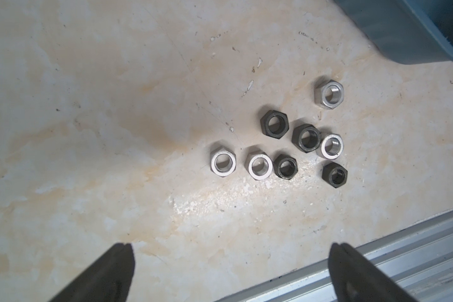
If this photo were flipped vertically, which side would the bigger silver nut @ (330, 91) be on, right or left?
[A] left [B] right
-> [B]
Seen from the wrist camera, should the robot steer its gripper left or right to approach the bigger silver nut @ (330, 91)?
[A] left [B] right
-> [B]
